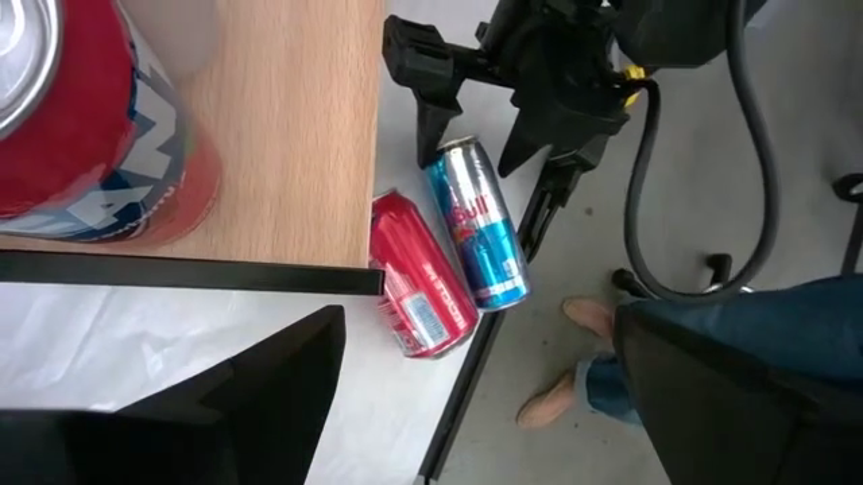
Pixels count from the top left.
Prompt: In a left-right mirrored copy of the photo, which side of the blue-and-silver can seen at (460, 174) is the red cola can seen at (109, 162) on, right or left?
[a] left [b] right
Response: [b] right

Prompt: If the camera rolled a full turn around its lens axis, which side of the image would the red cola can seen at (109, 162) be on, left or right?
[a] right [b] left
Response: [b] left

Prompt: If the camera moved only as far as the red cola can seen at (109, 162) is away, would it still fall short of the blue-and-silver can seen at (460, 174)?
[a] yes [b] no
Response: [a] yes

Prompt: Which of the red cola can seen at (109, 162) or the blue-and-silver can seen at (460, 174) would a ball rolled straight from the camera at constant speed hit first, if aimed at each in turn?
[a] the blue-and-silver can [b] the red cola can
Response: [b] the red cola can

